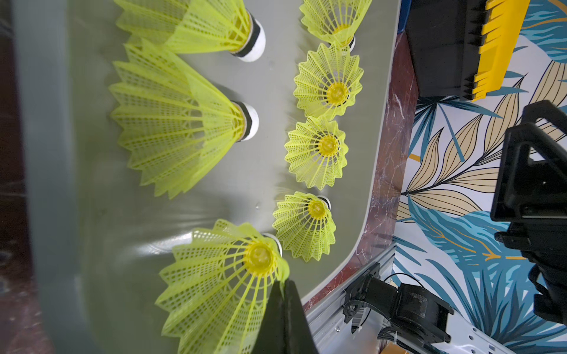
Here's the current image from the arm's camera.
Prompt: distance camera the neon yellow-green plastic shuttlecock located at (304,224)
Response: Looks like 21.6 cm.

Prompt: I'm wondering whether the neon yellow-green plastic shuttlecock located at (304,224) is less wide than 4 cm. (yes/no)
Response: No.

